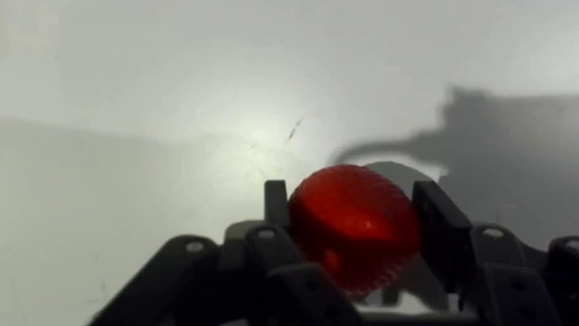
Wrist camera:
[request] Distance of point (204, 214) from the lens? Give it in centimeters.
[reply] 23.3 centimeters
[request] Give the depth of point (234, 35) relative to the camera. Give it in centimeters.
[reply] 22.9 centimeters
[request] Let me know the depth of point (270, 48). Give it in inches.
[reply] 8.9 inches
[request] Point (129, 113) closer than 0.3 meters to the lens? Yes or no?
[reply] yes
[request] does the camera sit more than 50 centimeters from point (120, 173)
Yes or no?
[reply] no
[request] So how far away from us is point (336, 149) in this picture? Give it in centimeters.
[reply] 22.0 centimeters
